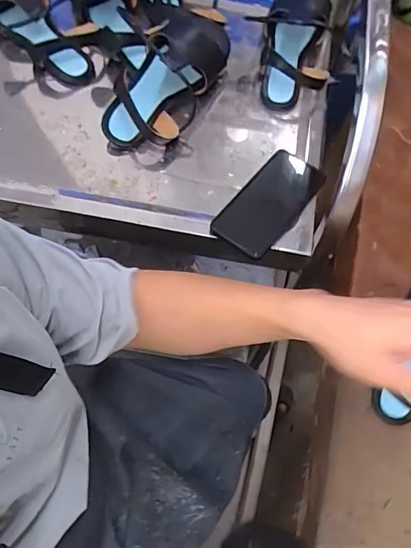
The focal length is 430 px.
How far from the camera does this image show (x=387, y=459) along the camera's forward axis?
445mm

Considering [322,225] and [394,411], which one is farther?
[322,225]

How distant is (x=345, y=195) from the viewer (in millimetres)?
501

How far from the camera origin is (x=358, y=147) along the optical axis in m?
0.482

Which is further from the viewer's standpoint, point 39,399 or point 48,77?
point 48,77

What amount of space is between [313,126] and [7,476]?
22.57 inches

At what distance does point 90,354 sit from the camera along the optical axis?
41.2 centimetres

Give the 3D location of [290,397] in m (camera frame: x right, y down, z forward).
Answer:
(0.238, 0.350, 1.147)

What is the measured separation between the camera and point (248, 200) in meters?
0.566

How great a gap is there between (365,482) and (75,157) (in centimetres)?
53.6

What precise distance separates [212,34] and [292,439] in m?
0.889

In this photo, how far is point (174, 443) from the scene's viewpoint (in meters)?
0.597

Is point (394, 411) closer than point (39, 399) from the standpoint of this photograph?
No

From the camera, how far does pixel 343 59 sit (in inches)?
31.90

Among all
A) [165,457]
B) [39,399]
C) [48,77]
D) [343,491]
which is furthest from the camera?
[48,77]

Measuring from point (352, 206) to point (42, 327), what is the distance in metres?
0.358

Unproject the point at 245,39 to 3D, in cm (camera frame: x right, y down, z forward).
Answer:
(6.5, -36.2, 73.2)

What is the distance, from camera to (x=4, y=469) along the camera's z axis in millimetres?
281

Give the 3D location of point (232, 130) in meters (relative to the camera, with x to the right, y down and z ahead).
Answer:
(0.040, -0.203, 0.655)

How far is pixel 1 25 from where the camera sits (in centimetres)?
67.6

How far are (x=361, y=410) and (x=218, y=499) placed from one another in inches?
12.88

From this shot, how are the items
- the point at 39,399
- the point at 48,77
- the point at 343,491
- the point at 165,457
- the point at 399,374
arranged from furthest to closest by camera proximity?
1. the point at 48,77
2. the point at 165,457
3. the point at 343,491
4. the point at 39,399
5. the point at 399,374

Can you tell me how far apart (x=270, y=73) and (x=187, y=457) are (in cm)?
56.7
